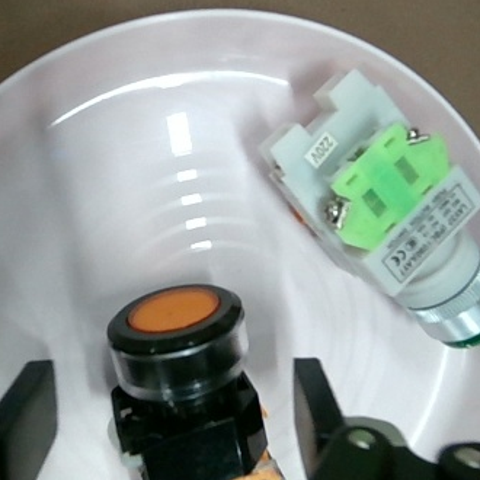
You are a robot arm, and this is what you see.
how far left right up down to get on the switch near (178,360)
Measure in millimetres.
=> 3 millimeters right and 22 millimeters up.
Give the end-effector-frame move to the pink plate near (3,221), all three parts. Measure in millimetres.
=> 42 millimeters left, 51 millimeters up and 13 millimeters back.
